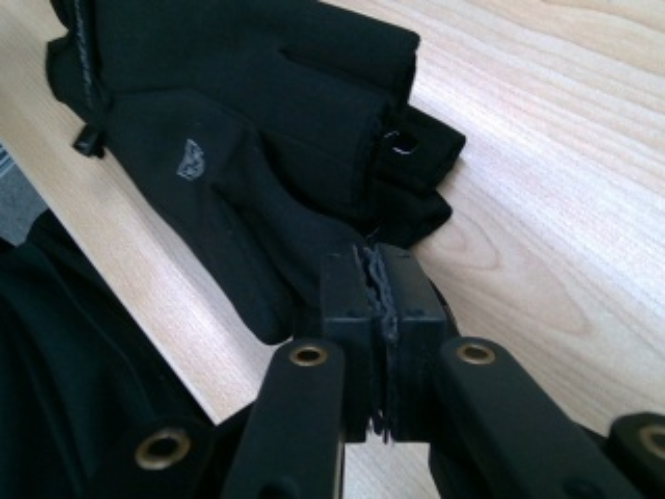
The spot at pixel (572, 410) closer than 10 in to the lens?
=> yep
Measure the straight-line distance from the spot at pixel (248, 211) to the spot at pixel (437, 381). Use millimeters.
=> approximately 119 mm
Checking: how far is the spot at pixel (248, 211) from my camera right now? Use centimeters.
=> approximately 17.4 cm
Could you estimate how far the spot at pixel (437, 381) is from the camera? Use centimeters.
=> approximately 7.2 cm
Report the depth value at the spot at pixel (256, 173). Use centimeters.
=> approximately 16.8 cm
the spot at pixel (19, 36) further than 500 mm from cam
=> nope
